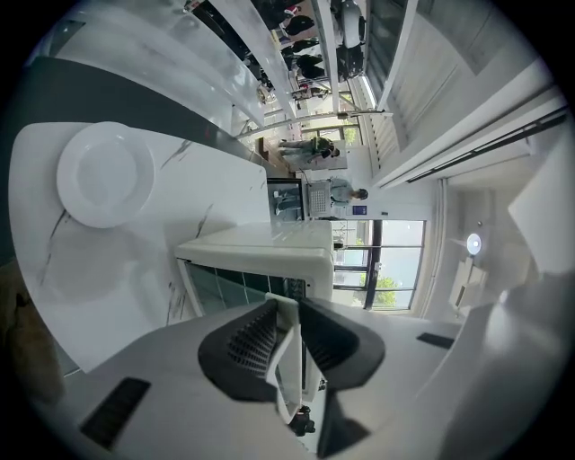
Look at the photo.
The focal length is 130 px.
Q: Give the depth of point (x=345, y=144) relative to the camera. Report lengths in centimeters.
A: 365.6 cm
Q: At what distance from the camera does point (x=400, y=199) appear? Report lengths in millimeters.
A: 3677 mm
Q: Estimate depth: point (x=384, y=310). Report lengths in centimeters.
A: 426.4 cm
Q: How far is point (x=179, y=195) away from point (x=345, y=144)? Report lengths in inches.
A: 191.1 in
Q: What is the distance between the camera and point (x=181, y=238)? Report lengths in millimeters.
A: 232 mm
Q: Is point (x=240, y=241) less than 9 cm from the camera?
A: No
